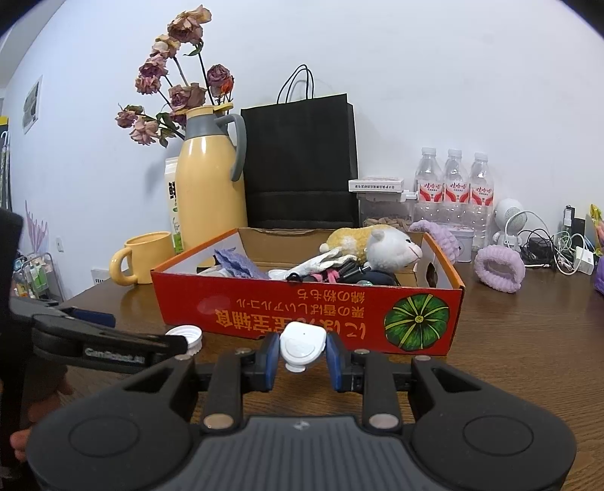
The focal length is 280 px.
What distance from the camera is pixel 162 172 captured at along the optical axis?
2.611 feet

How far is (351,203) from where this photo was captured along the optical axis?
546 millimetres

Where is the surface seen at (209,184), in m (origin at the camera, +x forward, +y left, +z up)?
(0.469, 0.168, 0.158)

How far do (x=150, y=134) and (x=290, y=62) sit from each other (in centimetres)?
38.9

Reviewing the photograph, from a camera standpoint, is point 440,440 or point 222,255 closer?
point 440,440

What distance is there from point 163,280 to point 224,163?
27.7 centimetres

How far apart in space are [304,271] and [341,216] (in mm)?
315

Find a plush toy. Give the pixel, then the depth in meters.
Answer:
[381,246], 0.291 meters

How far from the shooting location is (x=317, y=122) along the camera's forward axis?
0.513 m

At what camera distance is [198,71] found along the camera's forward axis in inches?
25.18

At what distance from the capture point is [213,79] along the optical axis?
1.492ft

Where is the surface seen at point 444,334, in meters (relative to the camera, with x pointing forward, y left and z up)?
(0.228, -0.129, -0.056)

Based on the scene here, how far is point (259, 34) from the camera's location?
554mm

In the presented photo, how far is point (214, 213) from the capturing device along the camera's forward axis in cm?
48.8

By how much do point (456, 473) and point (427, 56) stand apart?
74.8 cm

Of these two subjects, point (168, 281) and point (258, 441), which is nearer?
point (258, 441)

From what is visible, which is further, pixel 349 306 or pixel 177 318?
pixel 177 318

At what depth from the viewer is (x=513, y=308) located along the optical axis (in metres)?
0.305
